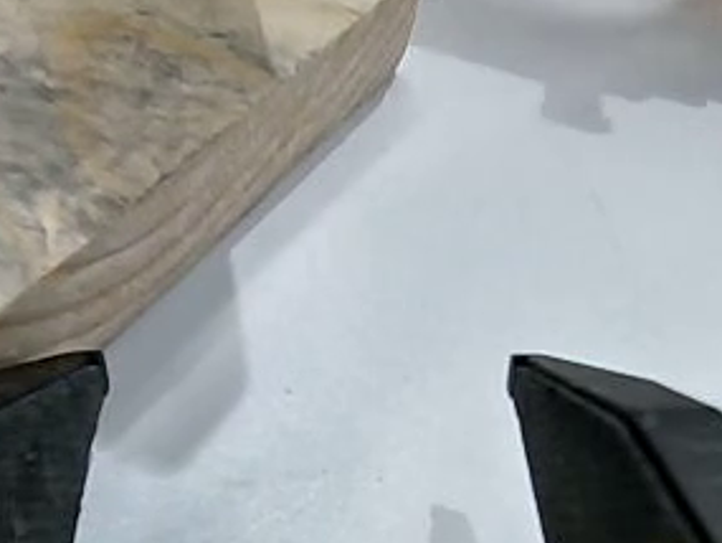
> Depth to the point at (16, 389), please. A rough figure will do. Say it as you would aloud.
Seven centimetres.
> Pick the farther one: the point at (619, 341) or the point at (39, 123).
The point at (619, 341).
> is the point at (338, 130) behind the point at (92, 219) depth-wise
Yes.
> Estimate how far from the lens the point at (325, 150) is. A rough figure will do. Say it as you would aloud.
Fifteen centimetres.
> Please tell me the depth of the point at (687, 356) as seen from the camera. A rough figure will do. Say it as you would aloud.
Fourteen centimetres.
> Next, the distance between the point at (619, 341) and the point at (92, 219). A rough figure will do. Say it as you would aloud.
Nine centimetres.
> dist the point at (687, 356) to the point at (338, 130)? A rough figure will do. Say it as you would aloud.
Eight centimetres.
